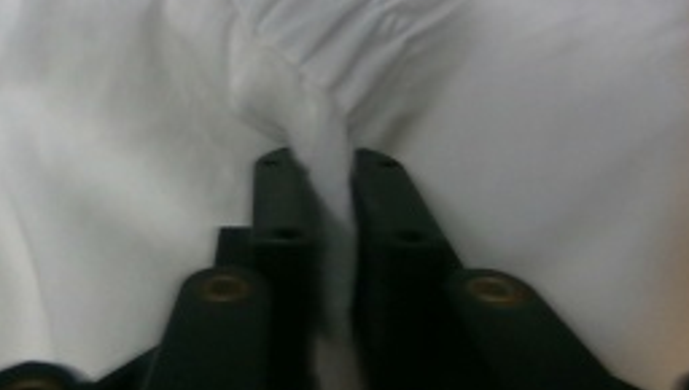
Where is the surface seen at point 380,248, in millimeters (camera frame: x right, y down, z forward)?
(4, 7, 77)

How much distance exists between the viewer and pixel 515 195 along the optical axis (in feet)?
0.433

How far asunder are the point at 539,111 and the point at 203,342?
0.103 m

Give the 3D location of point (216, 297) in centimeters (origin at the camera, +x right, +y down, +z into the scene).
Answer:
(-1.5, 1.2, 6.9)

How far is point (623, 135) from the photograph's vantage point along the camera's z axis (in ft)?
0.421

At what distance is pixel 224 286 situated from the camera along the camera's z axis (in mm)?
71

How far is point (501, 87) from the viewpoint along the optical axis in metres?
0.143

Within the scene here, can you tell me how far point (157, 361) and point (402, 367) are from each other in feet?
0.114

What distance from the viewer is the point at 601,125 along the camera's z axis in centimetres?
13.1

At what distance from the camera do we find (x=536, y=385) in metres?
0.060

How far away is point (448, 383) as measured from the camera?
2.92 inches

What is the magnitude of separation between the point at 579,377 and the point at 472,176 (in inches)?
3.06

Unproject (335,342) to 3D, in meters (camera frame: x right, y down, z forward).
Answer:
(-0.002, 0.022, 0.087)

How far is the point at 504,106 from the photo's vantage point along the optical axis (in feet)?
0.462

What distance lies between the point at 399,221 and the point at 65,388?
4.7 cm

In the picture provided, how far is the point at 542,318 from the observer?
7.0cm

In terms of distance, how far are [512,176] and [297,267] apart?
0.239 feet
